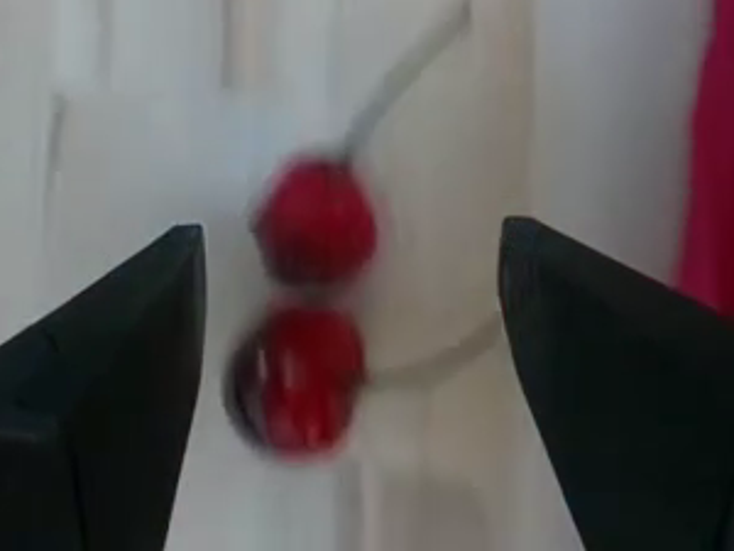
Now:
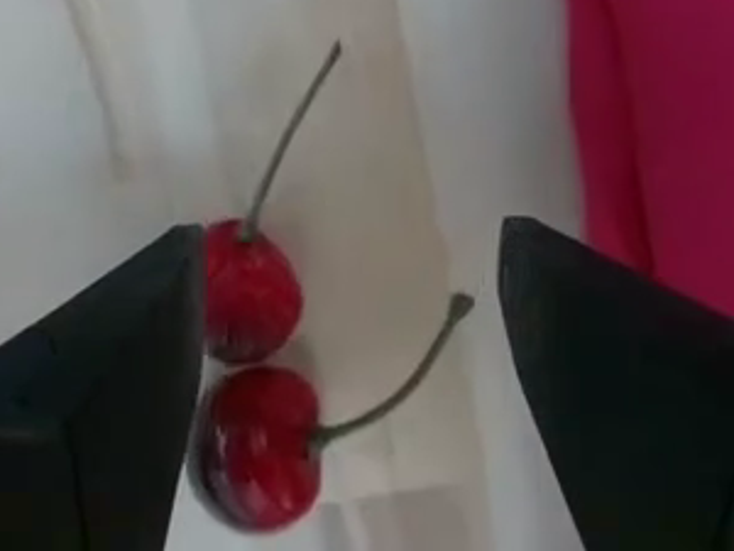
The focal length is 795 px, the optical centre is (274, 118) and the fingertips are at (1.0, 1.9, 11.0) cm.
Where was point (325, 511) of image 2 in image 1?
[346, 468]
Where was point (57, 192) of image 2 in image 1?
[165, 89]
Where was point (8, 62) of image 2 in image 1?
out of view
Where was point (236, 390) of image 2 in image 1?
[289, 314]
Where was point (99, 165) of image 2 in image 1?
[211, 70]
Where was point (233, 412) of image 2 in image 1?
[282, 335]
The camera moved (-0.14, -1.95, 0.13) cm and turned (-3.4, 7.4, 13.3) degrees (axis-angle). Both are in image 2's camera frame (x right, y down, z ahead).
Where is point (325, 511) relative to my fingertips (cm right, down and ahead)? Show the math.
Same point in image 1: (346, 468)
Lens distortion: small
With the camera's turn undone = (346, 468) rotated by (3.4, -7.4, -13.3) degrees = (314, 397)
Shift in y = 397 - 511 = -114 px
Pixels from centre = 397 - 118 = 279 px
Depth = (focal length × move down - pixels from centre × move ahead) / shift = (795 × (-1.95) - 279 × 0.13) / (-114) = (-1550.25 - 36.27) / (-114) = -1586.52 / (-114) = 13.9 cm
Right of the camera = (x - centre x) × depth / focal length = (325 - 274) × 13.9 / 795 = 0.9 cm
Down from the camera = (y - centre y) × depth / focal length = (511 - 118) × 13.9 / 795 = 6.9 cm
Offset = (right, down, depth) - fingertips = (0.9, 6.9, 13.9) - (1.0, 1.9, 11.0) = (-0.1, 5.0, 2.9) cm
Would closing now pinch that exact spot? no
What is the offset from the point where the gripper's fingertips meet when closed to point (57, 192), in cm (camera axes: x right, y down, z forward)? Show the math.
Same point in image 1: (165, 89)
Lens distortion: small
With the camera's turn undone = (165, 89) rotated by (3.4, -7.4, -13.3) degrees = (49, 79)
Shift in y = 79 - 192 = -113 px
Pixels from centre = 79 - 118 = -39 px
Depth = (focal length × move down - pixels from centre × move ahead) / shift = (795 × (-1.95) - (-39) × 0.13) / (-113) = (-1550.25 - (-5.07)) / (-113) = -1545.18 / (-113) = 13.7 cm
Right of the camera = (x - centre x) × depth / focal length = (57 - 274) × 13.7 / 795 = -3.7 cm
Down from the camera = (y - centre y) × depth / focal length = (192 - 118) × 13.7 / 795 = 1.3 cm
Offset = (right, down, depth) - fingertips = (-3.7, 1.3, 13.7) - (1.0, 1.9, 11.0) = (-4.7, -0.6, 2.7) cm
Would closing now pinch that exact spot? no
